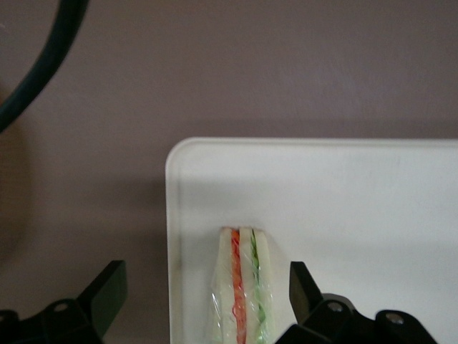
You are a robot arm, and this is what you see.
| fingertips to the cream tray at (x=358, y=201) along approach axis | 4.6 in. |
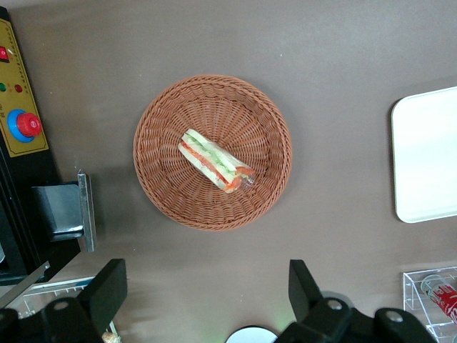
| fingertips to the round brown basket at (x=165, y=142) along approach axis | 15.6 in. |
